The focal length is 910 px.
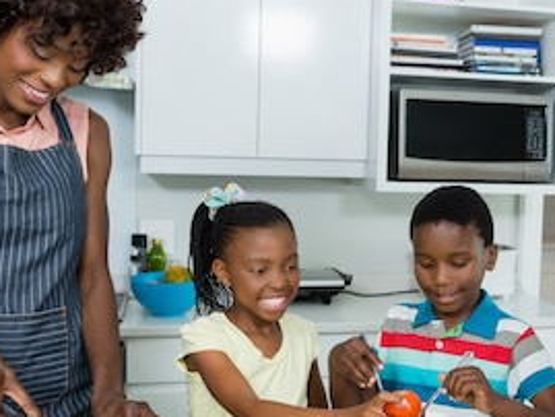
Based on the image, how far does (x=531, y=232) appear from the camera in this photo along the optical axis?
11.1 feet

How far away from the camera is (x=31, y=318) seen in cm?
154

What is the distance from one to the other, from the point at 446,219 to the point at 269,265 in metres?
0.36

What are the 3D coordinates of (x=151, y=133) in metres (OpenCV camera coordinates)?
(-0.38, -0.23, 2.87)

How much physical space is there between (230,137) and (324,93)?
0.33 m

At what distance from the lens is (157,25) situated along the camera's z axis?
284cm

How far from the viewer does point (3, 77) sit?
1420 millimetres

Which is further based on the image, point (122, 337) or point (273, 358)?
point (122, 337)

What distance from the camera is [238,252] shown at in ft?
5.33

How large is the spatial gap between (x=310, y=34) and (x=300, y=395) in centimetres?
151

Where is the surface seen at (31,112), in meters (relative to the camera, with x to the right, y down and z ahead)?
(-0.37, -0.15, 1.45)

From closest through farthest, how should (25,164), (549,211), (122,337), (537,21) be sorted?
(25,164), (122,337), (537,21), (549,211)

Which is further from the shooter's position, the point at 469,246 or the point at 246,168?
the point at 246,168

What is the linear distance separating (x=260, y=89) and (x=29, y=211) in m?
1.48

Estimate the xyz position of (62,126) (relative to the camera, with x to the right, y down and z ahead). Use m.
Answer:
(-0.35, -0.14, 1.58)

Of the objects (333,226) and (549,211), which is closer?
(333,226)

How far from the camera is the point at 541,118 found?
294cm

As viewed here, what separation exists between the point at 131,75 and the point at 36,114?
4.70 ft

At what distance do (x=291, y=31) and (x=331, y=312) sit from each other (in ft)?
2.91

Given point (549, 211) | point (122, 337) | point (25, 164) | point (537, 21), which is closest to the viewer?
point (25, 164)

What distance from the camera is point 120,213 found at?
3.21m

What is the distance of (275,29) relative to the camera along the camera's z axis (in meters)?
2.89

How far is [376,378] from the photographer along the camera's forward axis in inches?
60.5
